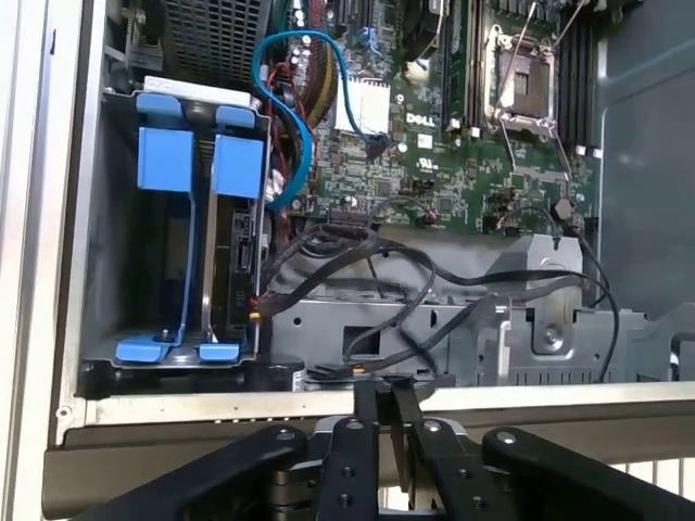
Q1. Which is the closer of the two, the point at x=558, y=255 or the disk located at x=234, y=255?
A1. The disk located at x=234, y=255

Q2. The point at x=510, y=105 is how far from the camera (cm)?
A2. 39 centimeters

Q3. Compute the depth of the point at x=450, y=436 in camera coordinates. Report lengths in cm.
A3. 12 centimeters

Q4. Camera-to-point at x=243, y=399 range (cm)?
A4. 18 centimeters

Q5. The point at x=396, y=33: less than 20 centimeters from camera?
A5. Nope

